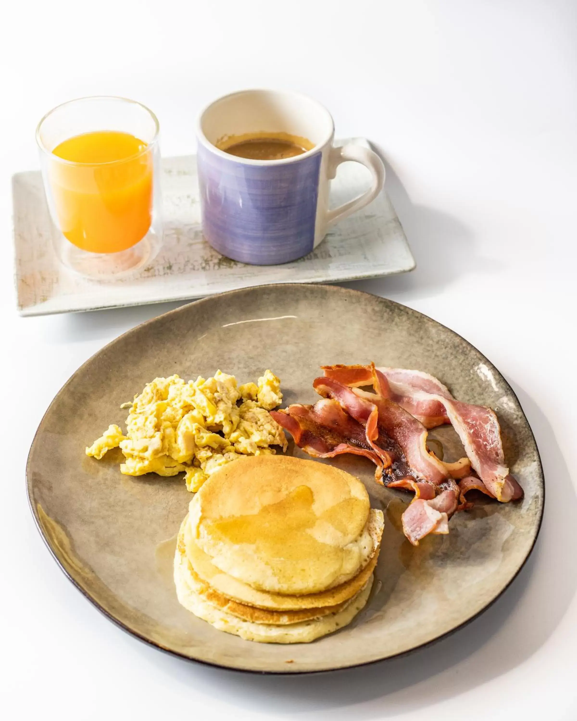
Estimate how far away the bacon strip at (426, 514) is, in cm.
69.5
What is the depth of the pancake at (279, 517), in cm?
68.0
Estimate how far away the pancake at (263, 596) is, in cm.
66.2
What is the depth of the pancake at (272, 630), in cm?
66.2
